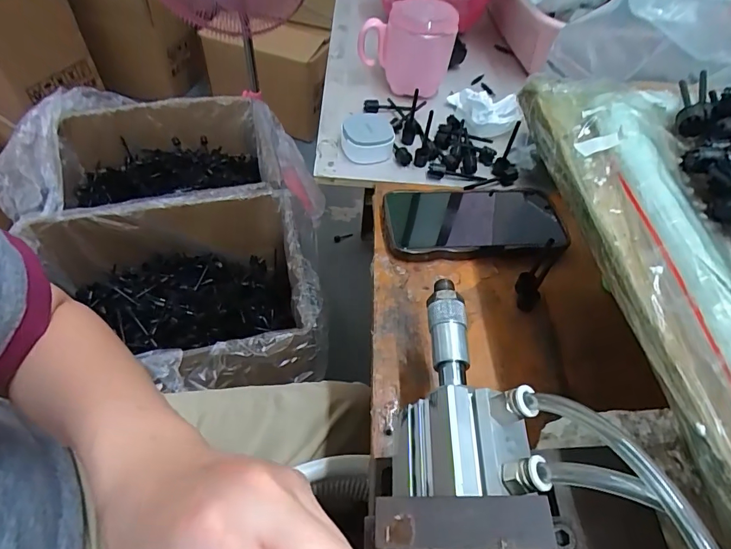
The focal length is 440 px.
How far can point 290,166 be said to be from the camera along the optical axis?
1035 mm

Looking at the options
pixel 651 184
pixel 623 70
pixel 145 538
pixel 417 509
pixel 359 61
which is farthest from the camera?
pixel 359 61

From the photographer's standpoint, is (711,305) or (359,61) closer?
(711,305)

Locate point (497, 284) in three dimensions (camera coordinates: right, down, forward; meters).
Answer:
(0.114, 0.009, 0.377)

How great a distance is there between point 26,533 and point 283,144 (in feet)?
2.99

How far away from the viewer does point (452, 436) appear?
202 millimetres

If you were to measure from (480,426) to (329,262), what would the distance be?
1194mm

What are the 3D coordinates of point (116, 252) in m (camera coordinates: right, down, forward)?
(-0.465, -0.041, 0.813)

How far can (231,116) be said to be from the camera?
974 mm

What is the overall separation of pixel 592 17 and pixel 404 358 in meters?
0.33

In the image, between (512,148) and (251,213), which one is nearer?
(512,148)

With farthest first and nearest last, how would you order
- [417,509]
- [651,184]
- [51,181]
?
[51,181], [651,184], [417,509]

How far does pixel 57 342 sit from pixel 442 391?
0.785ft

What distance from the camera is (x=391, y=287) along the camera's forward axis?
1.213 feet

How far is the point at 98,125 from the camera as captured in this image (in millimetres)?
953

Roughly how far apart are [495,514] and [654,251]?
14.6 cm

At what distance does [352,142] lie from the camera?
0.45m

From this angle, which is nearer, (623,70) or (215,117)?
(623,70)

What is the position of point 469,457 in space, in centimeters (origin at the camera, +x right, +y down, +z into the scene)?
(4.7, 8.2, 19.5)

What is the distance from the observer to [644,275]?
0.692ft

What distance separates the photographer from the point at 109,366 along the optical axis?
0.27 meters

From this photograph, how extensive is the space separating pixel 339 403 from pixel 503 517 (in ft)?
1.10

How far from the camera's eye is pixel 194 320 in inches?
29.27
